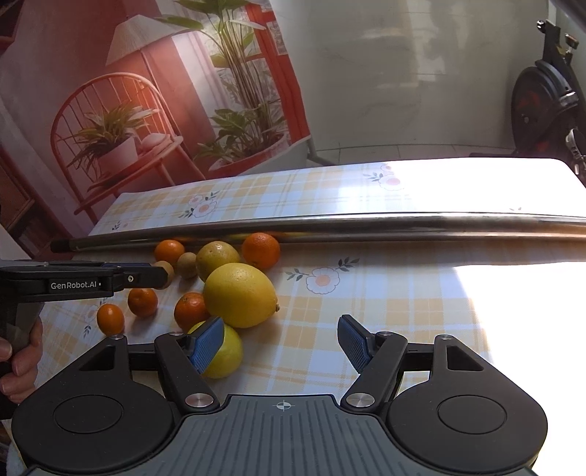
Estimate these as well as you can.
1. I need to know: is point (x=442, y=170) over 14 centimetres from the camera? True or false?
true
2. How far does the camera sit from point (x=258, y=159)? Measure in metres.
The depth is 1.016 metres.
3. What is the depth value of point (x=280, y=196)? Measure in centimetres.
Around 35.6 centimetres.
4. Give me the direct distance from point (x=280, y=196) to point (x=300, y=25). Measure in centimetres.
Best guess: 102.0 centimetres.
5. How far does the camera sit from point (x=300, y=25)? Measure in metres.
It's 0.844 metres away.
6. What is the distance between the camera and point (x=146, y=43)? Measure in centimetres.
It's roughly 57.2 centimetres from the lens.
